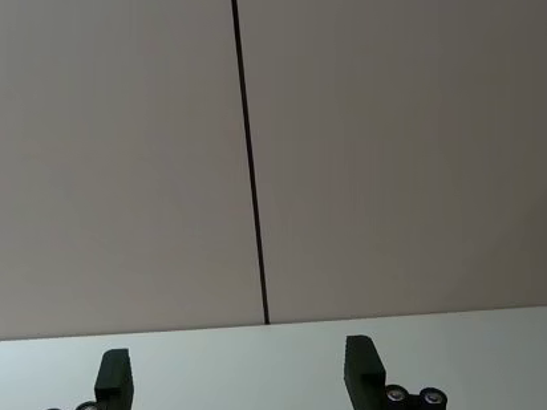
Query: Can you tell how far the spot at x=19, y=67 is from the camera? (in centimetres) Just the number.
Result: 42.5
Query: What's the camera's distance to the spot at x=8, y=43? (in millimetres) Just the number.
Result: 416
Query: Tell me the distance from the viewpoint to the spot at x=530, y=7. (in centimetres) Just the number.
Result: 40.6
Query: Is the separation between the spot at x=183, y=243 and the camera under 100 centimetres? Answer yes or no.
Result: Yes
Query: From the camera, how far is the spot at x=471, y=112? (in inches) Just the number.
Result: 17.4
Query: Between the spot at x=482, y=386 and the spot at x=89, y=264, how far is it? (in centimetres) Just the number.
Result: 37.8
